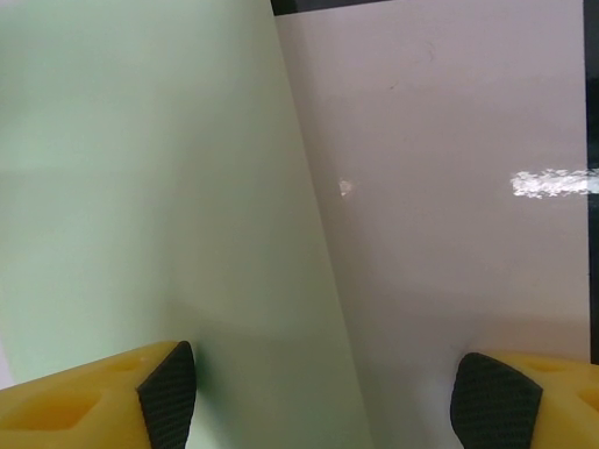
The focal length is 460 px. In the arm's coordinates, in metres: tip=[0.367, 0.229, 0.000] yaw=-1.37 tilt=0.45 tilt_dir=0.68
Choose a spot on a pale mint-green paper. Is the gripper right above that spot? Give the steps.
Pale mint-green paper: pixel (130, 168)
Where the gripper would land: (335, 362)
Error right in the picture ≈ -0.039 m
Error up in the picture ≈ 0.041 m
Picture right, in the arm's axes = (cos(yaw), sin(yaw)) = (cos(-1.37), sin(-1.37)) = (0.199, -0.980)
Picture up, in the arm's axes = (-sin(yaw), cos(yaw)) = (0.980, 0.199)
Move = error right × picture right + error up × picture up = -0.039 × (0.199, -0.980) + 0.041 × (0.980, 0.199) = (0.032, 0.046) m
Target = tip + move = (0.367, 0.229) + (0.032, 0.046) = (0.399, 0.275) m
Distance to move = √(0.032² + 0.046²) = 0.056 m
Lined up (within 0.02 m)? 0.056 ≥ 0.02, so no
